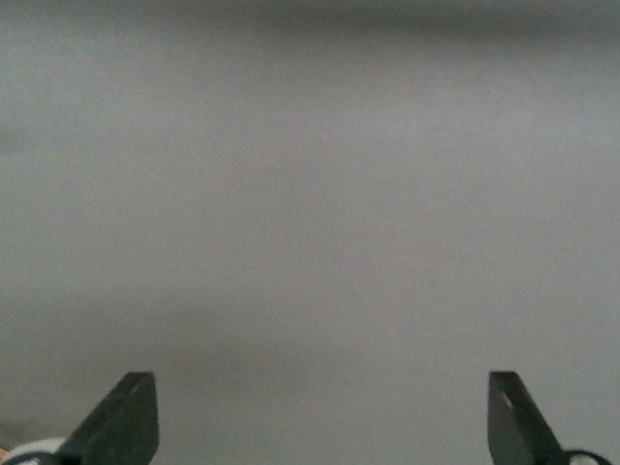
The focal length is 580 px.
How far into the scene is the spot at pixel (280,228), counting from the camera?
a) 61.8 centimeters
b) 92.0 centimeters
a) 61.8 centimeters
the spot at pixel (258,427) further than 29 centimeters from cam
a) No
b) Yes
b) Yes
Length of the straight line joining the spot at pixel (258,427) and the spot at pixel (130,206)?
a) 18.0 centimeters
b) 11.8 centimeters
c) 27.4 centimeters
c) 27.4 centimeters
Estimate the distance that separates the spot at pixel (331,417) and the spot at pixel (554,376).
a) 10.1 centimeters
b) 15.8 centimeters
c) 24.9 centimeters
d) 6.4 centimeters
c) 24.9 centimeters
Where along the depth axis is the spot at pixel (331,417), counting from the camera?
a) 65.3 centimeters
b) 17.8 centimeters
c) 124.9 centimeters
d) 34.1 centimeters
a) 65.3 centimeters
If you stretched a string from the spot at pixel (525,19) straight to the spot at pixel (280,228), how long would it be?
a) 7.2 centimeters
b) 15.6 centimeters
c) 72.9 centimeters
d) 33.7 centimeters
d) 33.7 centimeters
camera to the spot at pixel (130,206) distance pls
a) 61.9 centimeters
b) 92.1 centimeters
a) 61.9 centimeters
